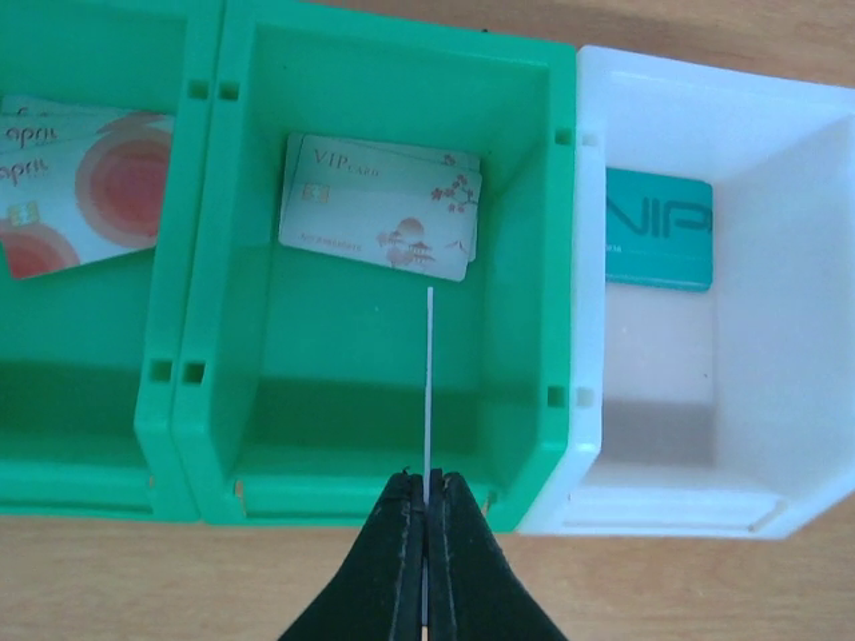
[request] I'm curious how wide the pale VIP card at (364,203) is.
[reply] Roughly 5.3cm
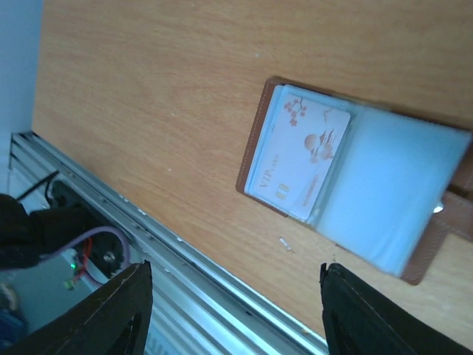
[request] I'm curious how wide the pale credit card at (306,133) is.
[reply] Roughly 5.5cm
